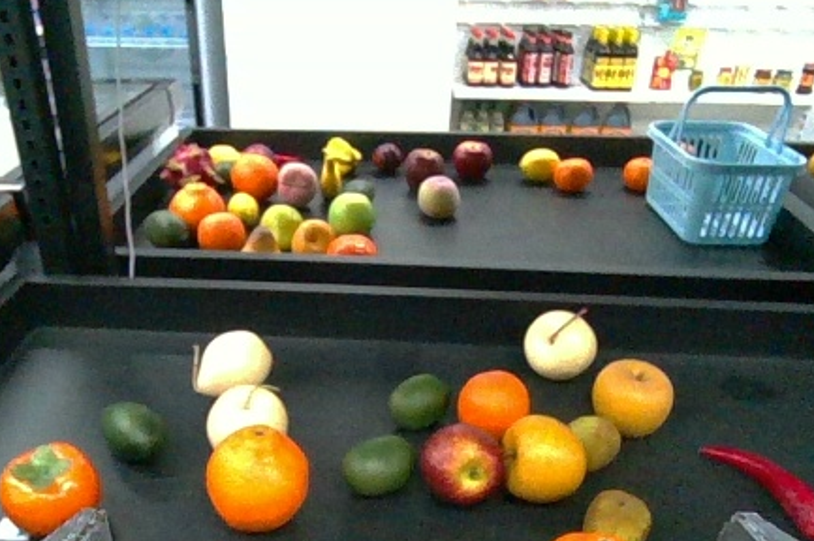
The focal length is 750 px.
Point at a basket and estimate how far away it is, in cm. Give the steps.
Pixel: (720, 175)
Edge pixels: (653, 166), (803, 166)
Span in pixels = 803 − 653 = 150 px
Real span ≈ 30.5 cm
Distance = focal length × real span / span in pixels = 750 × 30.5 / 150 = 152.5 cm
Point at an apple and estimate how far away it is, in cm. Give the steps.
Pixel: (463, 466)
Edge pixels: (444, 426), (481, 500)
Span in pixels = √((481 − 444)² + (500 − 426)²) = 83 px
Real span ≈ 8.3 cm
Distance = focal length × real span / span in pixels = 750 × 8.3 / 83 = 75.0 cm
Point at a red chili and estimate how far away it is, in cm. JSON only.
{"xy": [813, 517], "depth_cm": 71.1}
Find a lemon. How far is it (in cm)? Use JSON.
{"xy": [538, 164], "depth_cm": 182.6}
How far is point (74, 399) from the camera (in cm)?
93.0
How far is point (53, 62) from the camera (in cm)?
95.1
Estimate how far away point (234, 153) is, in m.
1.653
